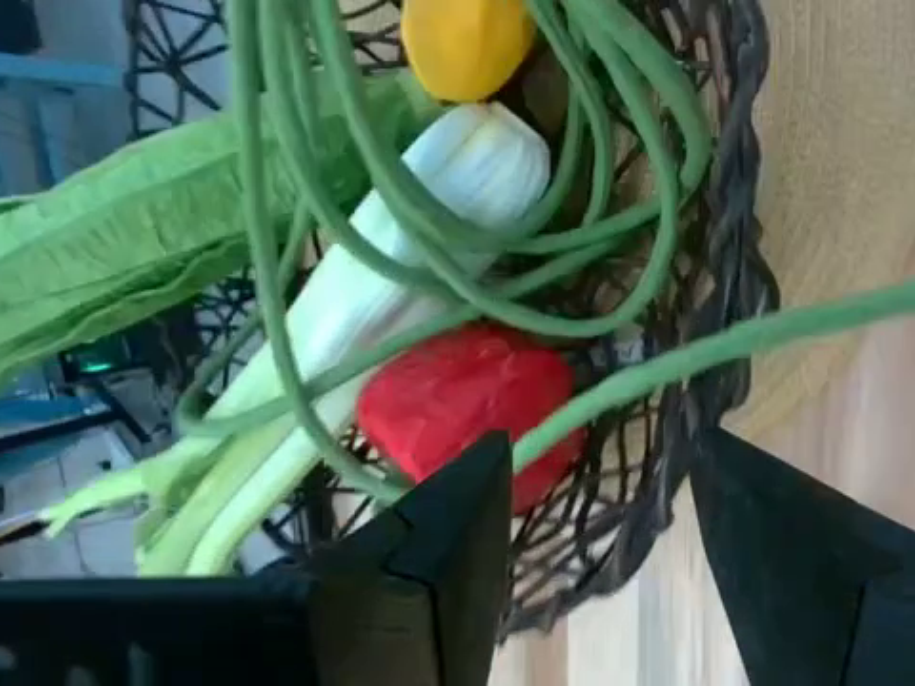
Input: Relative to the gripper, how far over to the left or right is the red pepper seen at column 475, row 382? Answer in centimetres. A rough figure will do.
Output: 3 centimetres left, roughly.
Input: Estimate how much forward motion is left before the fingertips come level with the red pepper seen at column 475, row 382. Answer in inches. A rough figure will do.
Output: 4 inches ahead.
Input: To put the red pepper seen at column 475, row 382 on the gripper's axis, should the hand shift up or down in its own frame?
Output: Shift down.
